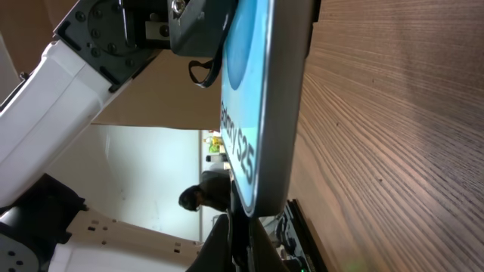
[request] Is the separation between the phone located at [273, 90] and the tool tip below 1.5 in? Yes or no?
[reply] no
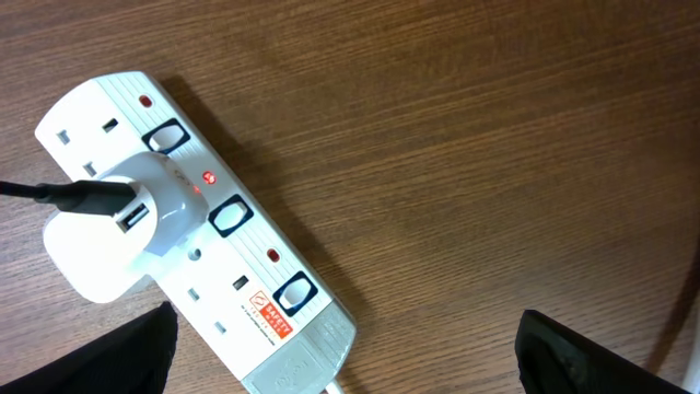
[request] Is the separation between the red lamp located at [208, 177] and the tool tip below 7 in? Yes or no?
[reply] yes
